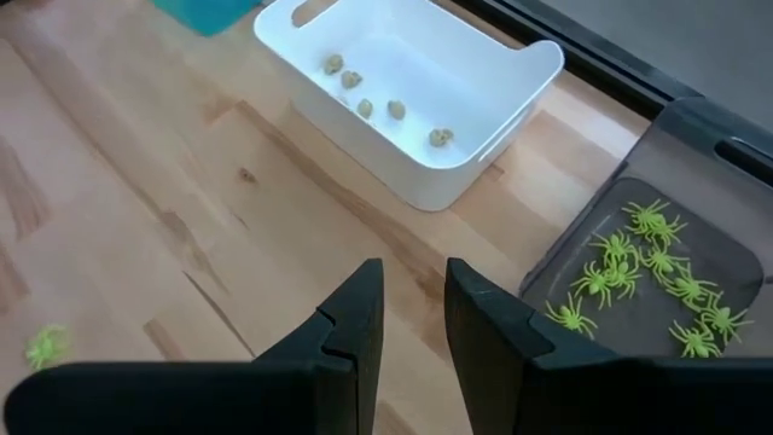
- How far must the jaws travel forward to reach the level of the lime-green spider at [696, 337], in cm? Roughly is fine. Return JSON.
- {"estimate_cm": 11}
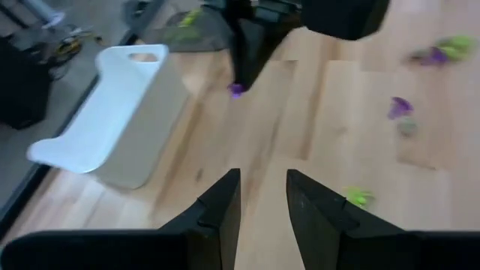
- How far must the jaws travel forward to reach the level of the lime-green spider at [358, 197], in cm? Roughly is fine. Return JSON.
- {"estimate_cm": 11}
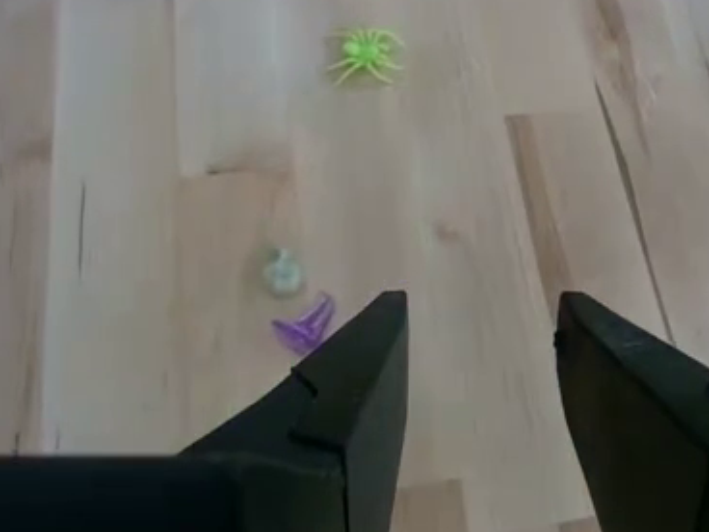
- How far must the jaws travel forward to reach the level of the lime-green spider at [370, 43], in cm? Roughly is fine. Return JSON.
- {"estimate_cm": 18}
